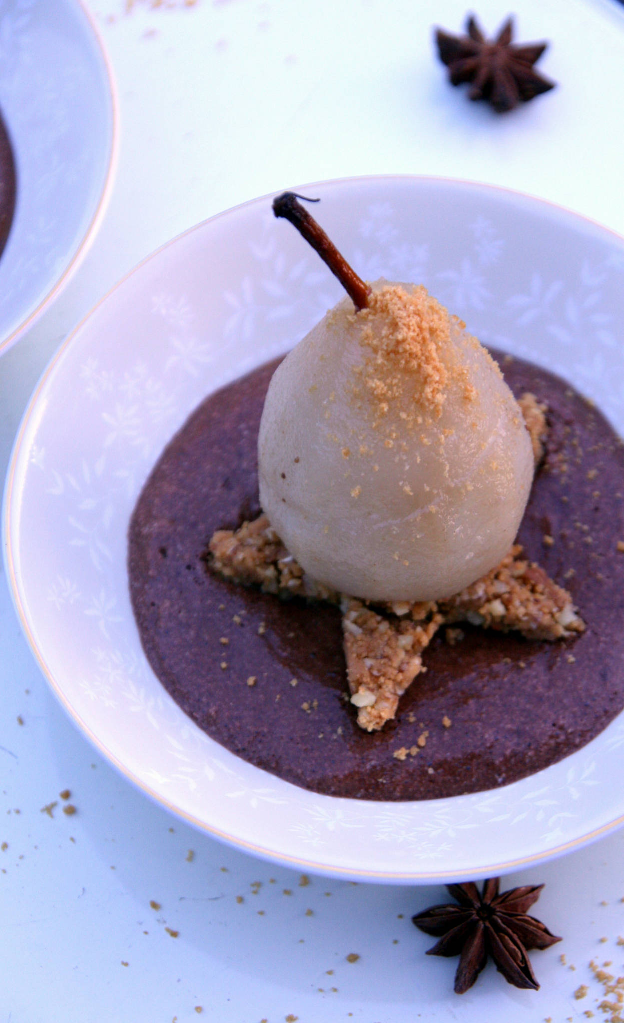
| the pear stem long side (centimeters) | 2.4 |
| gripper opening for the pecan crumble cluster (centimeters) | 7.7 |
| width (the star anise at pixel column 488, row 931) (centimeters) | 3.0 |
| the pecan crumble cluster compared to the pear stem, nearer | pear stem |
